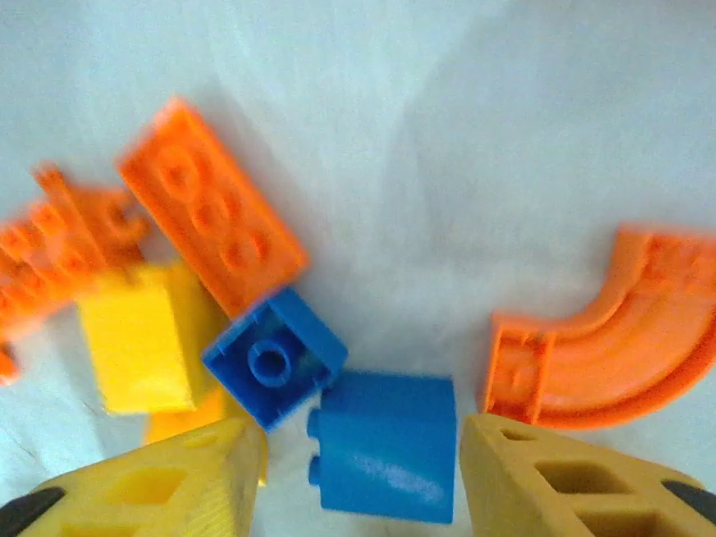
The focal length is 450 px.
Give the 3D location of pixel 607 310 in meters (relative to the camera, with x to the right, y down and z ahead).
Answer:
(0.071, 0.012, 0.128)

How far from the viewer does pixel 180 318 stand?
13.3 centimetres

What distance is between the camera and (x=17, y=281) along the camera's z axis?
5.97 inches

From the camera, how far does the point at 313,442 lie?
0.539 feet

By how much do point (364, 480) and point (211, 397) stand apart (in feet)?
0.190

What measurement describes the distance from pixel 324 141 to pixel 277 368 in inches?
2.91

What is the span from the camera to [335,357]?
13.9cm

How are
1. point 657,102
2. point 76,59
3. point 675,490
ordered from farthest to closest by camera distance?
point 76,59 > point 657,102 > point 675,490

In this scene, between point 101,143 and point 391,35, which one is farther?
point 101,143

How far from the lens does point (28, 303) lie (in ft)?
0.497

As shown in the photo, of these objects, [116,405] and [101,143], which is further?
[101,143]

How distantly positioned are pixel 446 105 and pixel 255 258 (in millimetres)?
76

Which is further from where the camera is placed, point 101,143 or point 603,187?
point 101,143

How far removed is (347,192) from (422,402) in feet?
0.231

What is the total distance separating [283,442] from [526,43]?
0.511 ft

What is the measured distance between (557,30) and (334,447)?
0.136m

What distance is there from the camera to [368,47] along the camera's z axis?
13.8 centimetres

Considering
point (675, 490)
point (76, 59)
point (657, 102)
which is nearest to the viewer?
point (675, 490)

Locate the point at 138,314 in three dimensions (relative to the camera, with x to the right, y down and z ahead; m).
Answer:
(-0.065, 0.014, 0.131)

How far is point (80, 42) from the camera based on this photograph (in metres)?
0.153

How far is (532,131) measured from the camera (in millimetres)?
135

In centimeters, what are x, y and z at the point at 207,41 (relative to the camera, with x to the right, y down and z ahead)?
(-4.9, -7.4, 14.6)

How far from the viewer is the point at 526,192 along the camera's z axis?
0.453ft
